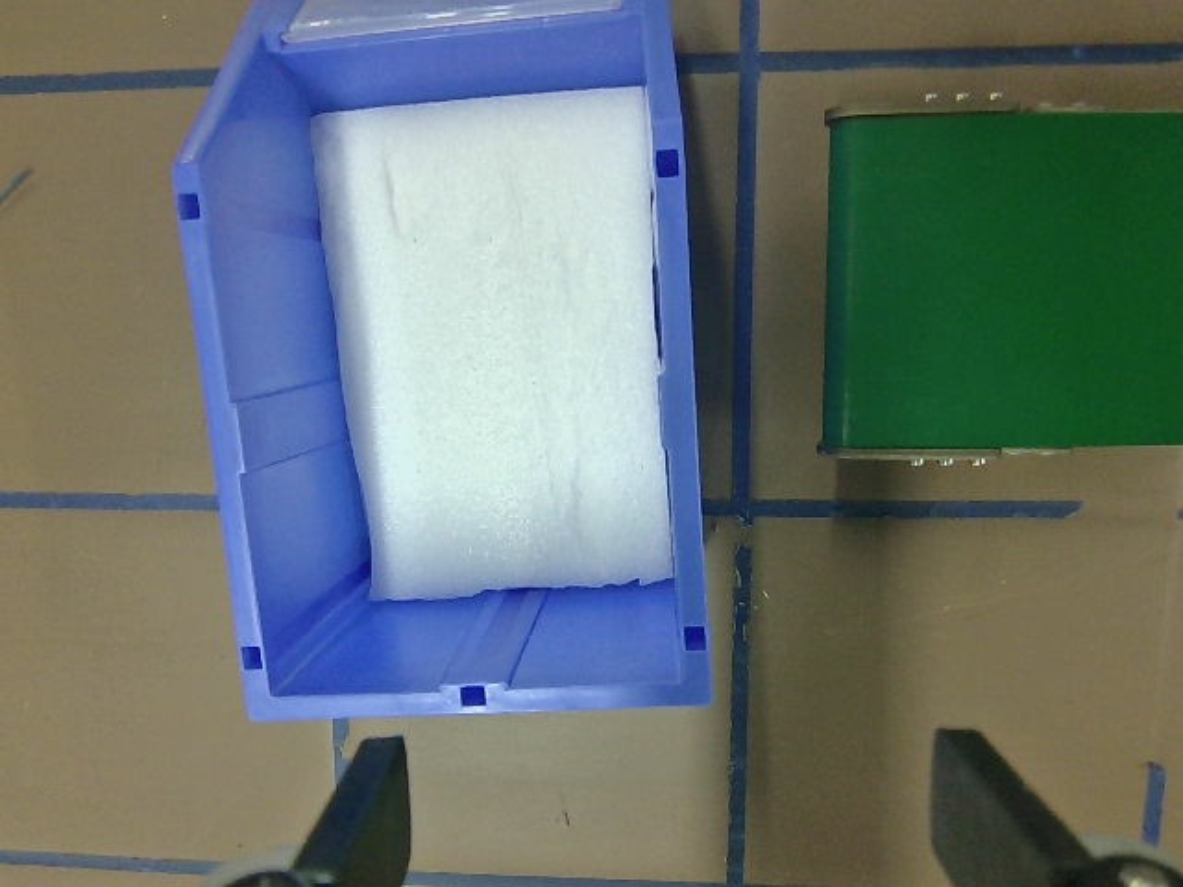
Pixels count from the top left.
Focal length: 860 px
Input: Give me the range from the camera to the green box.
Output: Approximately 389 millimetres.
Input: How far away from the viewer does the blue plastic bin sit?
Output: Approximately 409 millimetres.
